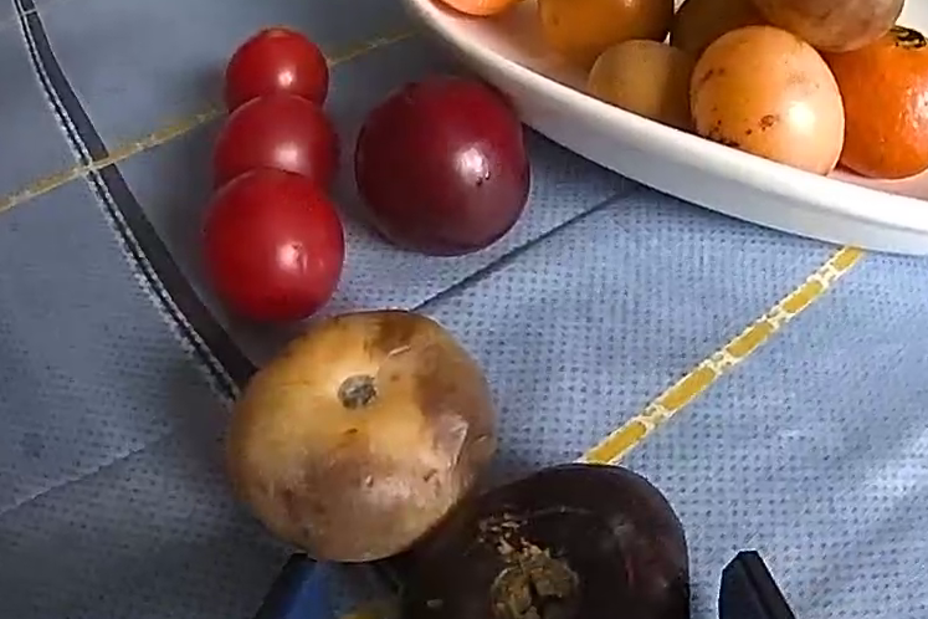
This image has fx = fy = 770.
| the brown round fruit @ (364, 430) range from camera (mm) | 114 |
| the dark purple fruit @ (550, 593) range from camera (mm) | 110 |
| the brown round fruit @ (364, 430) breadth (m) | 0.043 |
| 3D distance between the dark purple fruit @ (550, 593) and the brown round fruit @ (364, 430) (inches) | 1.5 |
